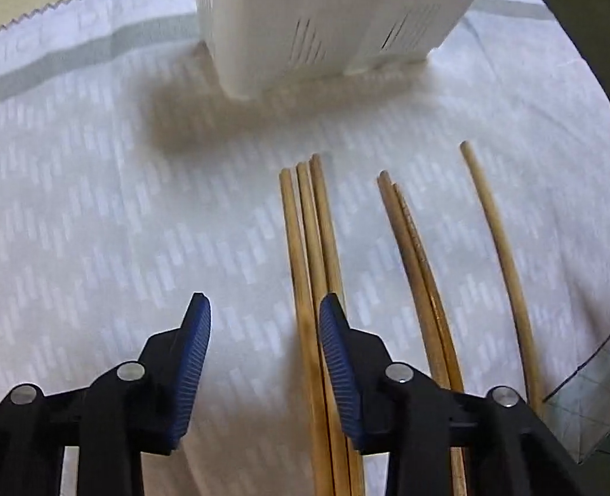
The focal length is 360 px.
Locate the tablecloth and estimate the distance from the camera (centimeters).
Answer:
[60, 212], 14.3 centimeters

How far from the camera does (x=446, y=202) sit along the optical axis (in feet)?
0.599

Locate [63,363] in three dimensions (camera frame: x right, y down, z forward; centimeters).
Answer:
(-10.8, 5.6, 13.3)

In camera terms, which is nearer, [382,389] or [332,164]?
[382,389]

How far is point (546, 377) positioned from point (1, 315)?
307 mm

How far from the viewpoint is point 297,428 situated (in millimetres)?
149

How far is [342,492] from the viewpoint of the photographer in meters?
0.146

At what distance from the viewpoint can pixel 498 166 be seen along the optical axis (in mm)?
195

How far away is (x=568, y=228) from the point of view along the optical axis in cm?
20.1

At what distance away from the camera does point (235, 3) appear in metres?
0.104

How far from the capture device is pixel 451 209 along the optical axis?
18.3cm

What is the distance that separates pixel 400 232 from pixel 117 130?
149mm

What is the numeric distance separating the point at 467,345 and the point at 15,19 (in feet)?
1.159

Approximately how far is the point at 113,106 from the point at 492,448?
0.204 metres

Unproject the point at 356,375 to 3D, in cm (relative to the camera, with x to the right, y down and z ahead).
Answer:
(1.3, 3.2, 8.7)

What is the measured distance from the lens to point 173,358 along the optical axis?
8.8 cm

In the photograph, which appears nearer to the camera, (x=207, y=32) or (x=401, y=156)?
(x=207, y=32)

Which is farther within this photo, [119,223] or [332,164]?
[332,164]
